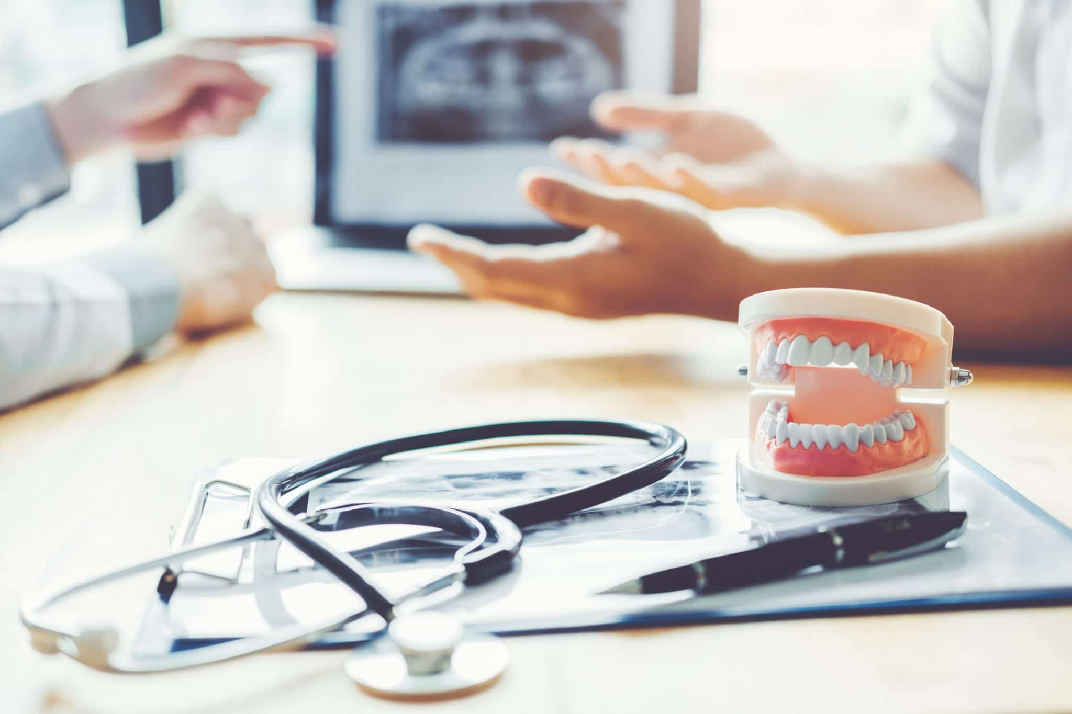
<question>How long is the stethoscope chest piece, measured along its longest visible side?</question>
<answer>Around 0.047m.</answer>
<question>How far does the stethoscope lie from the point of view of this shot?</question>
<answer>Around 0.417m.</answer>
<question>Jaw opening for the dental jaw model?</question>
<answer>Around 0.080m.</answer>
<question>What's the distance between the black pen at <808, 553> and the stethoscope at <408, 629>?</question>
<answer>Around 0.136m.</answer>
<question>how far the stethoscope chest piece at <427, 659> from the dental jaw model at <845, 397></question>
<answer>Around 0.224m.</answer>
